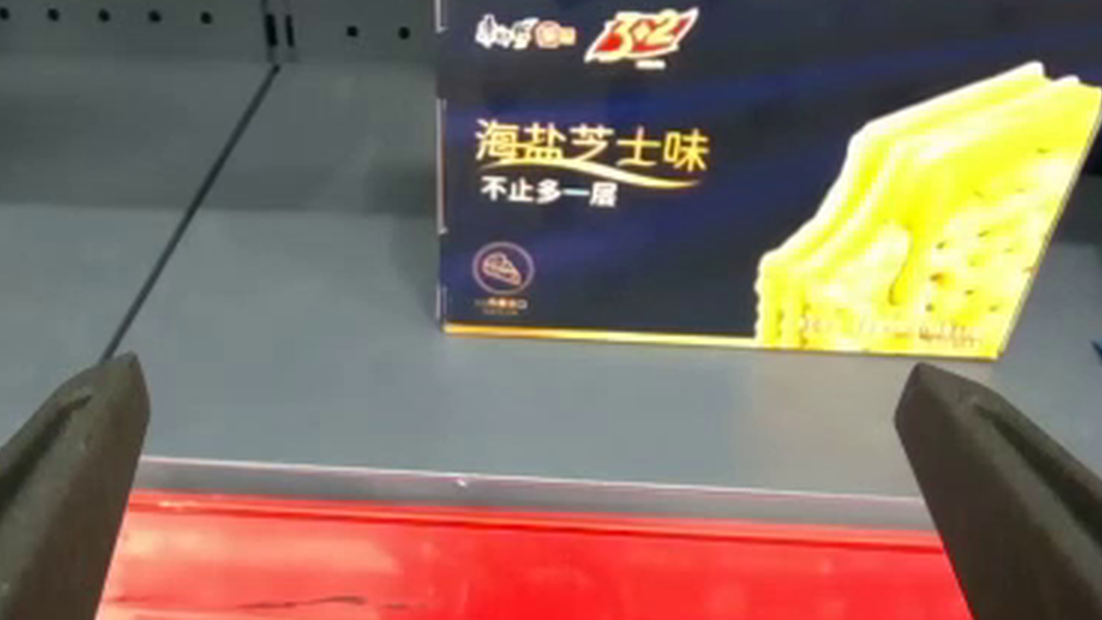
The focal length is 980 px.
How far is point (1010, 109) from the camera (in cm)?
23.3
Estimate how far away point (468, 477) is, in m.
0.243
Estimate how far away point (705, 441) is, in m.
0.252
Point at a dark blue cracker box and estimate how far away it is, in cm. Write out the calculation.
Position in the image: (774, 118)
Endpoints: (442, 127), (1086, 152)
Apparent span = √((1086 − 442)² + (152 − 127)²) = 644 px
Actual span ≈ 15.8 cm
Distance = focal length × actual span / apparent span = 980 × 15.8 / 644 = 24.0 cm
